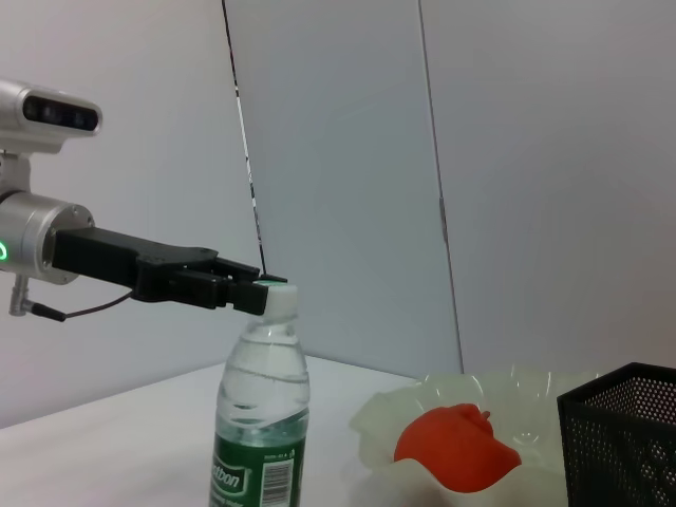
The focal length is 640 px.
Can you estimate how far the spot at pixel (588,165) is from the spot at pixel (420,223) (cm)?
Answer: About 20.8 centimetres.
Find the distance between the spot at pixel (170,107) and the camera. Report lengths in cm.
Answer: 89.7 centimetres or so.
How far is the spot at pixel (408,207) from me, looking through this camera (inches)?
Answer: Looks like 28.0 inches.
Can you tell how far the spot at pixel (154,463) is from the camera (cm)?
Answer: 61.1 centimetres.
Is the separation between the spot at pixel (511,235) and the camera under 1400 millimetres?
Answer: Yes.
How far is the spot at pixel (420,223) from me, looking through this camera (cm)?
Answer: The spot at pixel (420,223) sits about 69.8 centimetres away.
